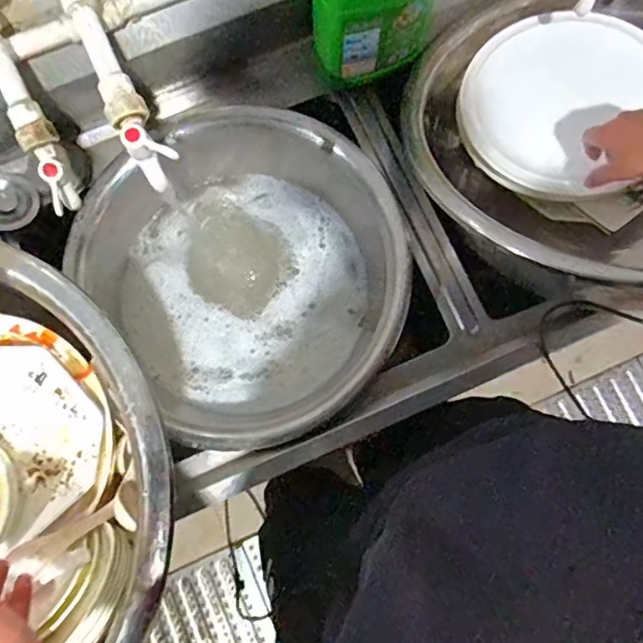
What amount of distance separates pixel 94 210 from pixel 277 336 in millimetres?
314

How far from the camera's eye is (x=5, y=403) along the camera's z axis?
0.603m

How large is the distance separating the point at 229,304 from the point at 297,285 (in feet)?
0.355

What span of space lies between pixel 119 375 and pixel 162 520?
5.80 inches

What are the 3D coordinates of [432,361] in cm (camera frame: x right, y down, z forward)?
(15.2, 5.4, 75.8)

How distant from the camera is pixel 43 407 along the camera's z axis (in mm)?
604

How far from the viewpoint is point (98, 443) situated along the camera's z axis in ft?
1.917

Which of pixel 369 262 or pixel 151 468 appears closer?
pixel 151 468

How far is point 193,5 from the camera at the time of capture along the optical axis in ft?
2.296

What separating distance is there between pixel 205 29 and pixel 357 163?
0.265m

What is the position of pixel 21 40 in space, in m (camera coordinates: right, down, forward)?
(-0.353, -0.330, 0.652)

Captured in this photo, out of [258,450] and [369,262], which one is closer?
[258,450]

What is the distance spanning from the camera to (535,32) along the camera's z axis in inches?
33.10

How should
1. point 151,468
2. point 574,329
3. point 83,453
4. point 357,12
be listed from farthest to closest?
point 574,329, point 357,12, point 83,453, point 151,468

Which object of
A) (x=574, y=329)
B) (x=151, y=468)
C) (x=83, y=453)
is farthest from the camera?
(x=574, y=329)

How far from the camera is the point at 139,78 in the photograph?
79.1cm

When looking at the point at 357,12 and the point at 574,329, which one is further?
the point at 574,329

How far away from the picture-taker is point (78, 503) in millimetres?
586

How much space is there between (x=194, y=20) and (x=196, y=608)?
1.323 metres

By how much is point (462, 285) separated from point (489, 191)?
0.536ft

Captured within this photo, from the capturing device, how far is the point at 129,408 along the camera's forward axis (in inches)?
21.58

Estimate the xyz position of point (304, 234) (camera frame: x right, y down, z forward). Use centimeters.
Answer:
(-2.7, -13.7, 87.0)

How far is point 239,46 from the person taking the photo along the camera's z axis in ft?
2.533
